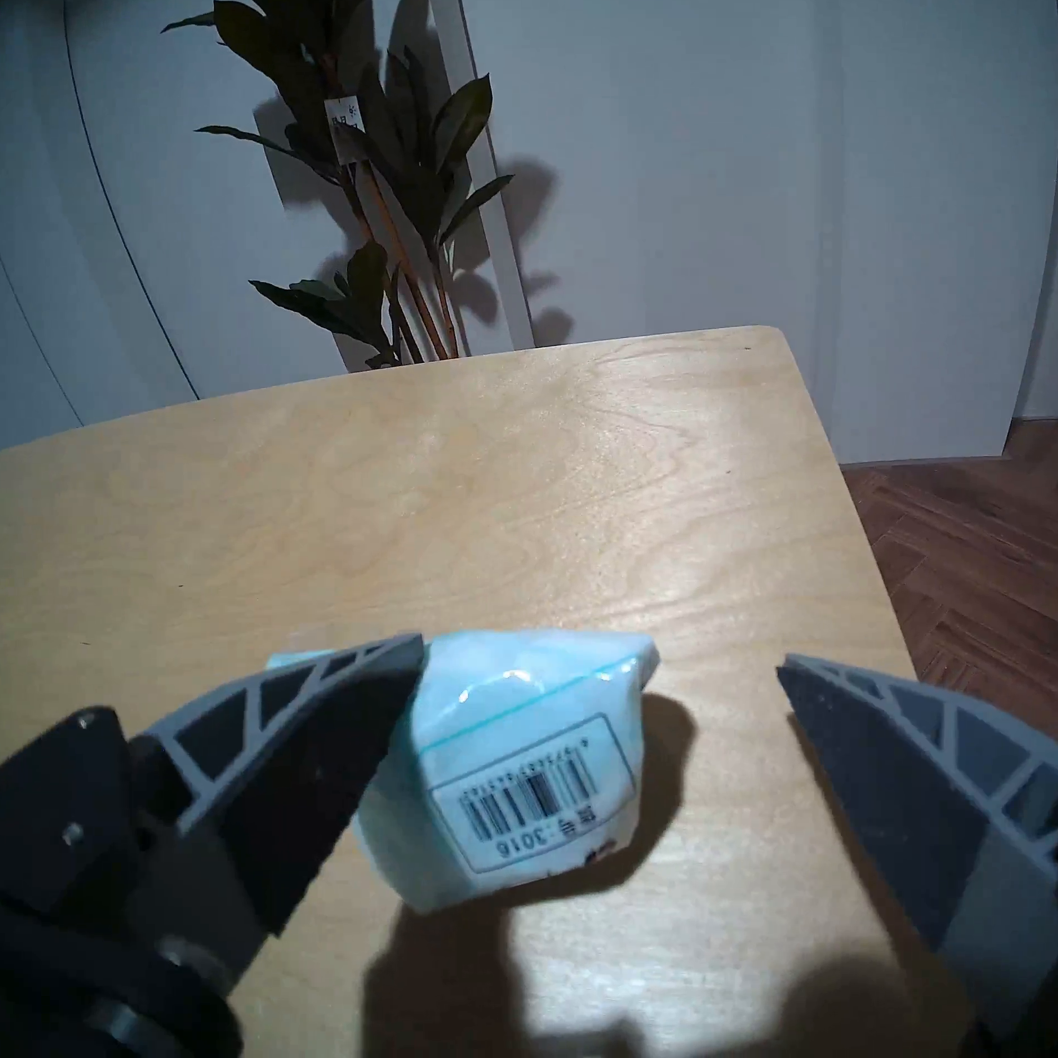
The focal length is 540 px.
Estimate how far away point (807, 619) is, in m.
0.159
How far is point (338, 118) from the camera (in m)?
0.923
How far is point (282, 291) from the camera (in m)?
1.085
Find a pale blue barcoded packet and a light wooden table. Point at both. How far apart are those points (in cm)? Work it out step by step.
Pale blue barcoded packet: at (522, 756), depth ≈ 9.6 cm
Light wooden table: at (438, 479), depth ≈ 25.6 cm
Offset across the image ≈ 8.7 cm
Depth offset = 25.6 − 9.6 = 16.0 cm
Total distance = √(offset across the image² + depth offset²) = √(8.7² + 16.0²) = 18.2 cm
